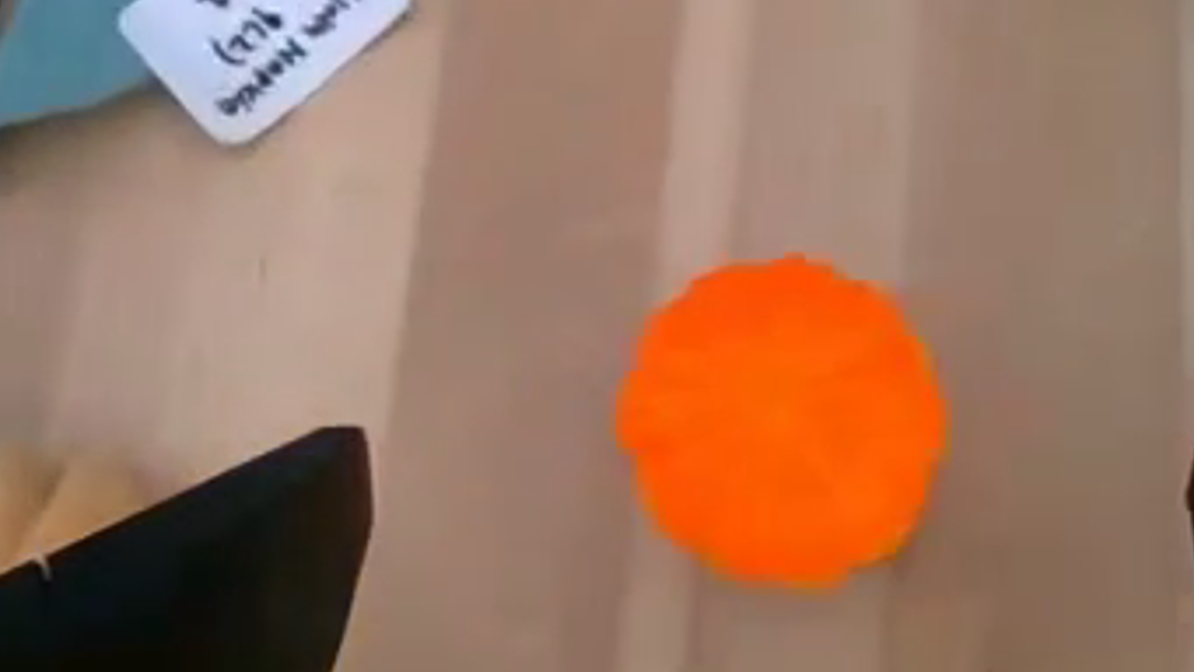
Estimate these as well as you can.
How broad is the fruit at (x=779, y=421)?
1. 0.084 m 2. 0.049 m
2.
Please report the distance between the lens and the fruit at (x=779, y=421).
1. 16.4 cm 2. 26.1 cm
1.
